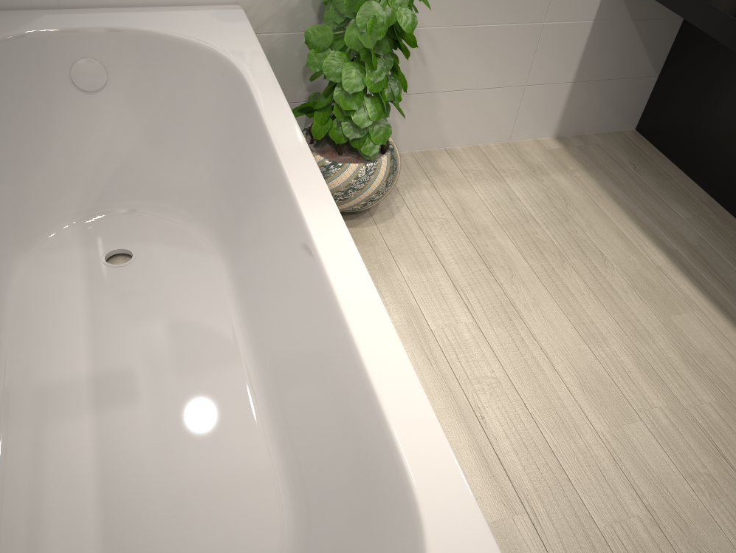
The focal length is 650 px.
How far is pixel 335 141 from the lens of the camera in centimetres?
225

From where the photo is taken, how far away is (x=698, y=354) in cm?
216

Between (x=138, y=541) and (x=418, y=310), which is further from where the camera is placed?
(x=418, y=310)

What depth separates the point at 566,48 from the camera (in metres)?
2.73

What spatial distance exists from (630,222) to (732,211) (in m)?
0.49

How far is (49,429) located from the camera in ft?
5.48

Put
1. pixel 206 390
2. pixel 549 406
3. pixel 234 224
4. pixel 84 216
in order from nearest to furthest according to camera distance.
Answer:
pixel 206 390
pixel 549 406
pixel 234 224
pixel 84 216

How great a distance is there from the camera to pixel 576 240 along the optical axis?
2.53 metres

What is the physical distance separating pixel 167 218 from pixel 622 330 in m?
1.61

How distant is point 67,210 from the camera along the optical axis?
220 cm

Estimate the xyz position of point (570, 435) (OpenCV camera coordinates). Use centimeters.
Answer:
(58, 45, 188)

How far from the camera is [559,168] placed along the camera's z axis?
9.48 ft

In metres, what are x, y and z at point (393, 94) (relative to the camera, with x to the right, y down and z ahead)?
(0.09, -0.62, 2.20)

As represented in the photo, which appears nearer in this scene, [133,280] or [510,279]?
[133,280]

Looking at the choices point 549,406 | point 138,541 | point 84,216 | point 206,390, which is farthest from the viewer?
point 84,216

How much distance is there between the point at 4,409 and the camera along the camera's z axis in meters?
1.70

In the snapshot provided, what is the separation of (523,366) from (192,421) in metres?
1.00

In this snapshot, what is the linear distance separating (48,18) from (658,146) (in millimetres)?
2611

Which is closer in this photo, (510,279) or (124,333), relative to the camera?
(124,333)

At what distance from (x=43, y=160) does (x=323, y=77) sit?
37.3 inches

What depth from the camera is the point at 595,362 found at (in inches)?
82.3

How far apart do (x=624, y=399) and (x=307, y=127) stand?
1419 mm

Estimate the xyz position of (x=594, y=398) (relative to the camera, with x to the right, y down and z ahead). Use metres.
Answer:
(0.68, 0.37, 1.99)
